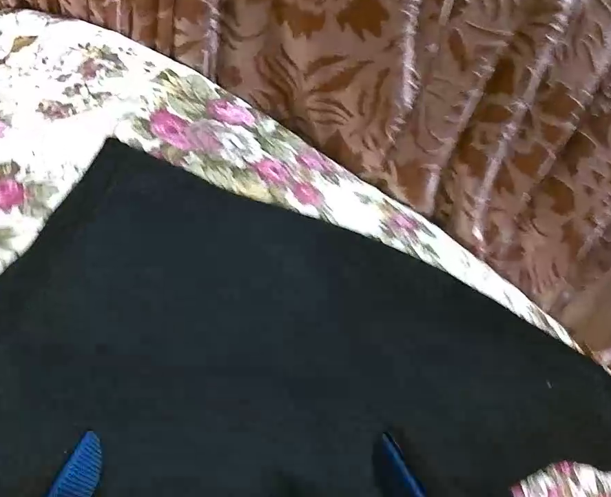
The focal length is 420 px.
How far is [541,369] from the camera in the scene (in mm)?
330

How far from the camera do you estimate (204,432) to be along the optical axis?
16.1 centimetres

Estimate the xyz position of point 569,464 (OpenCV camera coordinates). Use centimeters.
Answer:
(24.5, 17.3, 28.7)

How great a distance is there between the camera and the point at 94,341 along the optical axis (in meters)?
0.167

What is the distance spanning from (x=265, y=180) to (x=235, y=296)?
0.527 feet

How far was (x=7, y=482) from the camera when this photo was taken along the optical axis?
0.343 feet

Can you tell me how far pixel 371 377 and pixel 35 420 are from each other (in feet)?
0.565

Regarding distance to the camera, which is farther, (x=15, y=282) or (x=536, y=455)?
(x=536, y=455)

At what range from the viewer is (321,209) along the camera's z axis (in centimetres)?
36.2

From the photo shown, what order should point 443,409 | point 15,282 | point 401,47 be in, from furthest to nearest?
point 401,47 > point 443,409 > point 15,282

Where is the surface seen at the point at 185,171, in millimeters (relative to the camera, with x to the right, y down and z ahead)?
(-83, -57, 291)

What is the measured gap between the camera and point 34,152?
25.3 cm

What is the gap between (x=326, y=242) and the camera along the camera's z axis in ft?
0.940

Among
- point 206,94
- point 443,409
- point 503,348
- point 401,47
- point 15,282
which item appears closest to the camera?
point 15,282

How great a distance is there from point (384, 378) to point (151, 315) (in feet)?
0.434

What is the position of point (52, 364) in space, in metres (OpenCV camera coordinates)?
(-0.106, 0.046, 0.150)

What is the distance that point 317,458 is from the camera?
0.575 feet

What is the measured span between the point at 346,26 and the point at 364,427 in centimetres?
36.0

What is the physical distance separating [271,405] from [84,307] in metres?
0.100

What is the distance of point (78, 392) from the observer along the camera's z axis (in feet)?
0.482

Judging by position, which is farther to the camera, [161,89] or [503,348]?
[161,89]

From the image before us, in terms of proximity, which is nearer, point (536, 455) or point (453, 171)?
point (536, 455)

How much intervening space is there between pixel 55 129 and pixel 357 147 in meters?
0.319
